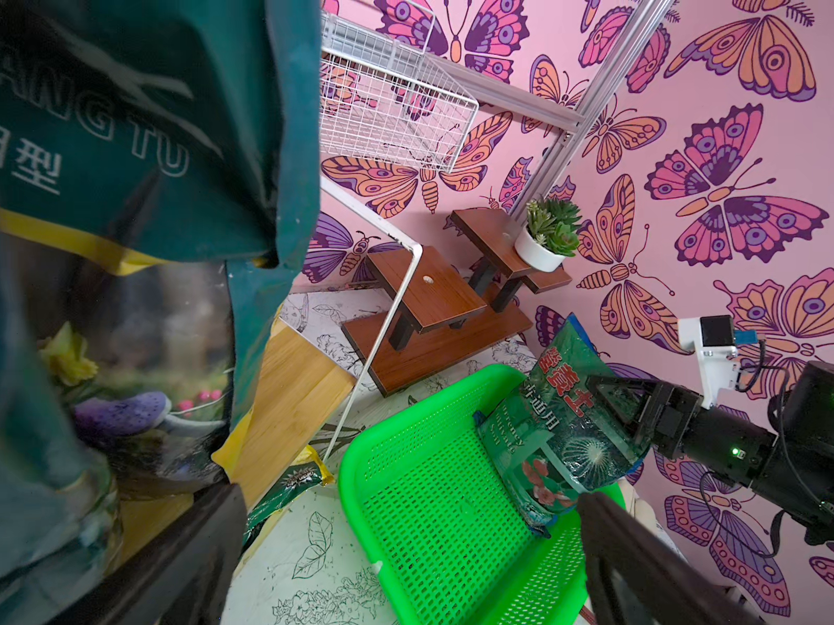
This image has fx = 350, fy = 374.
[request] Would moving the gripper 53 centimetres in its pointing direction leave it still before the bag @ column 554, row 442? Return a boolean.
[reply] False
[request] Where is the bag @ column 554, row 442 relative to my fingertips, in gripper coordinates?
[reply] 19.1 centimetres right; 27.1 centimetres down; 28.1 centimetres forward
